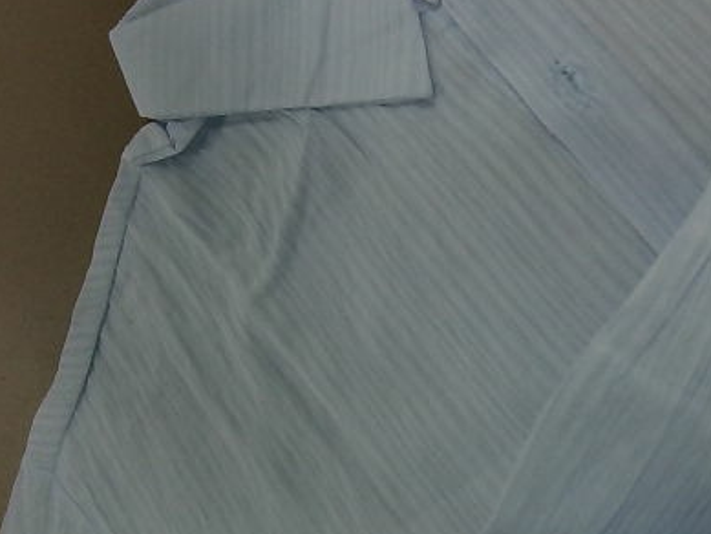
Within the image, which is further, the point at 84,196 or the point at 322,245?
the point at 84,196

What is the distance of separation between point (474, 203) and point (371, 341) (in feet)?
0.191

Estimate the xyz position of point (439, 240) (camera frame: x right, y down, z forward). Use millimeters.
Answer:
(28, -9, 279)

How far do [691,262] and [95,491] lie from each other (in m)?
0.244

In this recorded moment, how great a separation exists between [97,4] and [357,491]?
0.729 feet

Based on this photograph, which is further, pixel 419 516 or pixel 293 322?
pixel 293 322

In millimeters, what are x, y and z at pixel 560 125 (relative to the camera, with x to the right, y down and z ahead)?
(63, -43, 261)

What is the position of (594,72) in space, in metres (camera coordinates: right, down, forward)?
(0.072, -0.059, 0.257)

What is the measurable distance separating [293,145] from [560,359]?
0.121 m

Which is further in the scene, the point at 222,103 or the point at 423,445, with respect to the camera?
the point at 222,103

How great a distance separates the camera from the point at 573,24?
261mm

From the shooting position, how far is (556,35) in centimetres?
26.3

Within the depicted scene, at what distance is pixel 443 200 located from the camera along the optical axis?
27.9 centimetres

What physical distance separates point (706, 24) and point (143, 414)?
24.1 centimetres

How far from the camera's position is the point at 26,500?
360 millimetres

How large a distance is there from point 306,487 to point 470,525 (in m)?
0.062

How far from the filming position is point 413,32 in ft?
0.933

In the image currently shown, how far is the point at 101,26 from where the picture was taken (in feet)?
1.143

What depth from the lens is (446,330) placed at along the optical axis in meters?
0.277

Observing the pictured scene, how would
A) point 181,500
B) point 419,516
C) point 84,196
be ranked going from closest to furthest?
point 419,516
point 181,500
point 84,196

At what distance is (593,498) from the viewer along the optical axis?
0.242m

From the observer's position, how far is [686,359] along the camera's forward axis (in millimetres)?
237

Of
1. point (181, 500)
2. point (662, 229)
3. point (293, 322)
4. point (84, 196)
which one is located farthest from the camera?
point (84, 196)
